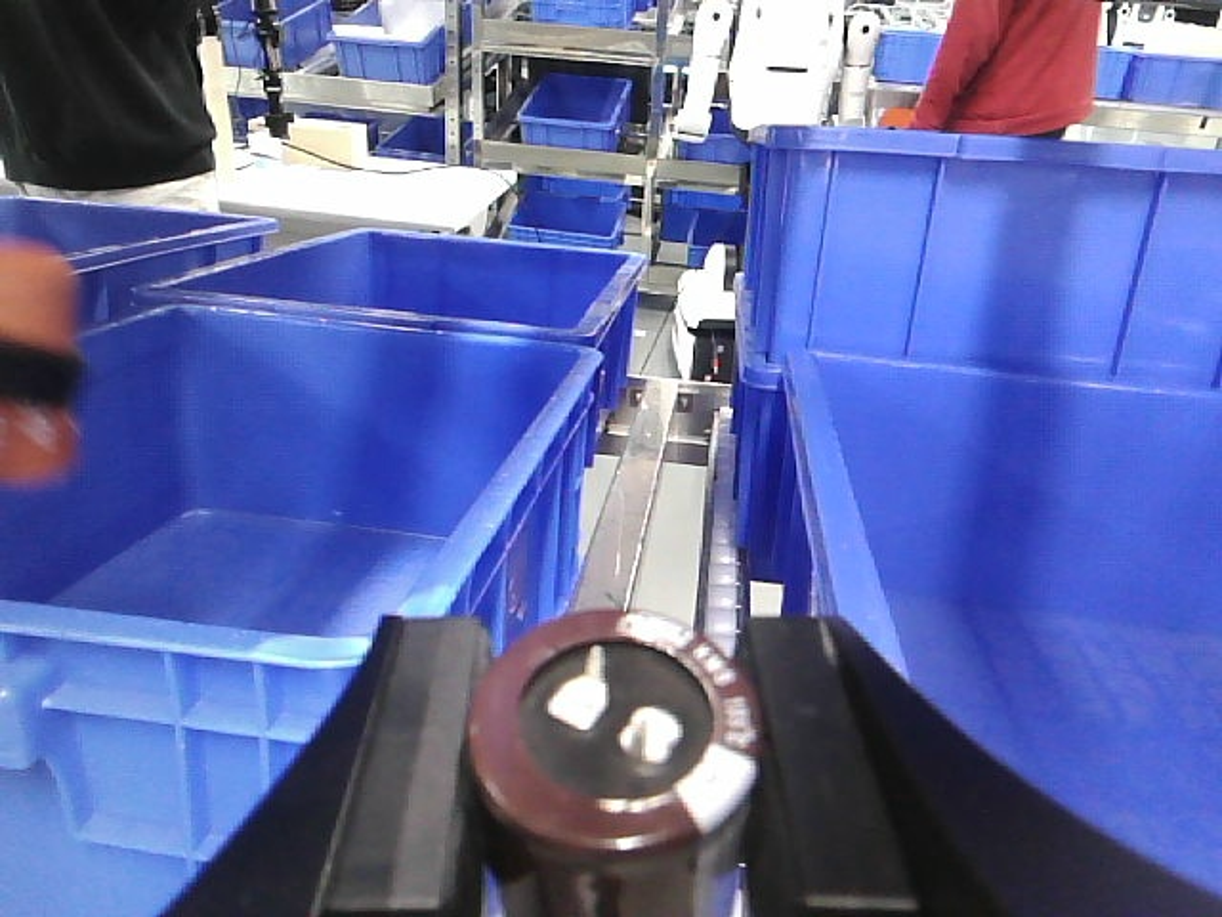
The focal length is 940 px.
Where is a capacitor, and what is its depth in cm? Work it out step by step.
Pixel: (613, 730)
Edge pixels: (472, 764), (755, 764)
Span in the image = 755 - 472 = 283 px
True span: about 2.5 cm
Distance = focal length * true span / span in the image = 940 * 2.5 / 283 = 8.3 cm
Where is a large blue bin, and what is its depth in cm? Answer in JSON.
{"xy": [294, 478], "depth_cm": 70.6}
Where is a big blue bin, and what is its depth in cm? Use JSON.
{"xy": [409, 277], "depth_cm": 108.9}
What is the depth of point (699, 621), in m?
0.674
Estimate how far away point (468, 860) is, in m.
0.080
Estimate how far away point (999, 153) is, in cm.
56.3
